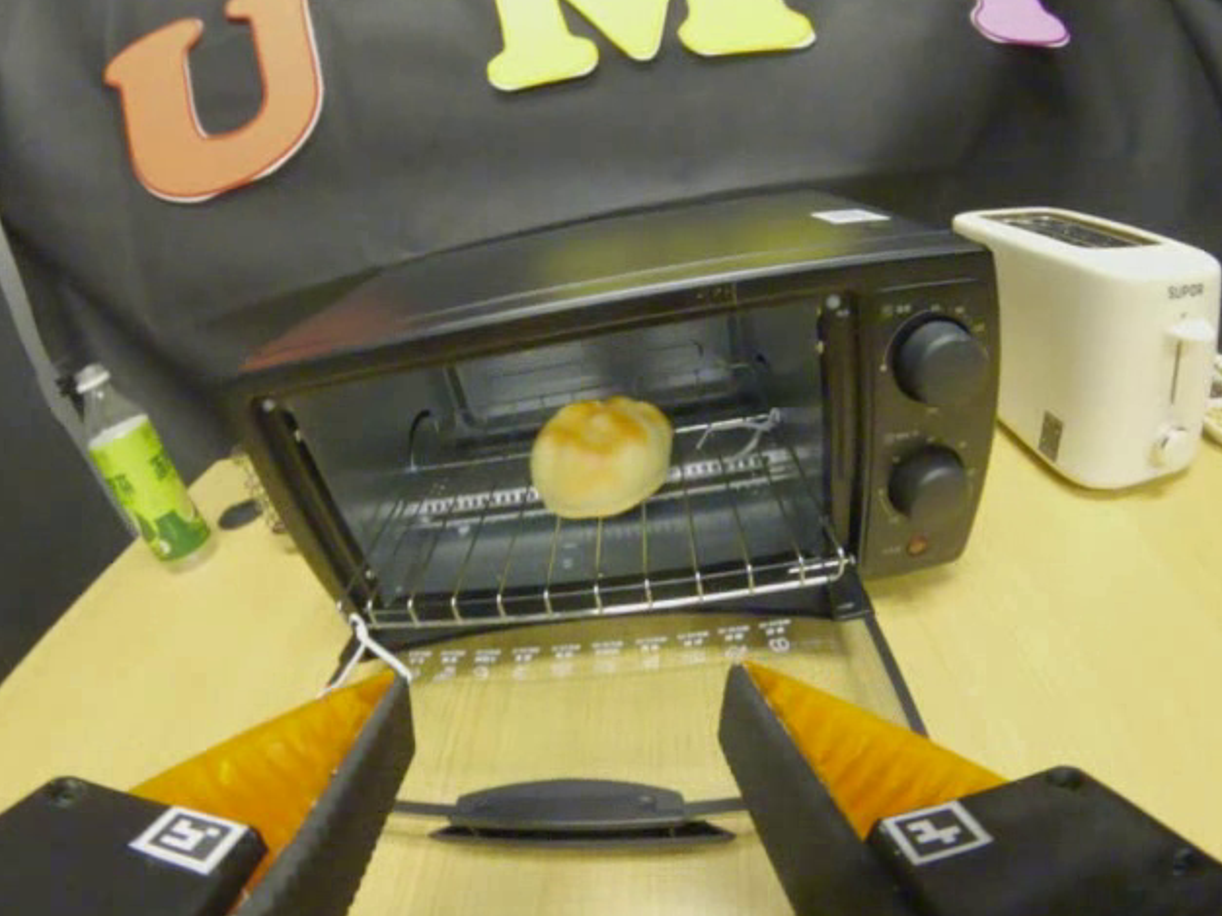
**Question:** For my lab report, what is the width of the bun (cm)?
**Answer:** Around 6.2 cm.

